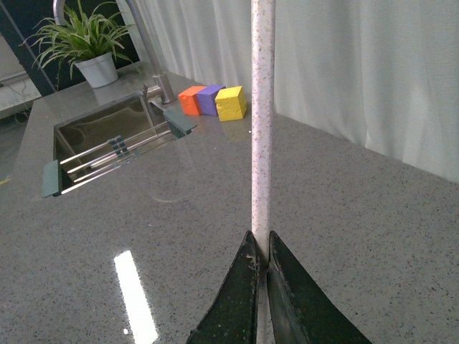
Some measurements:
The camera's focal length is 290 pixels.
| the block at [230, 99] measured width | 3.0 inches |
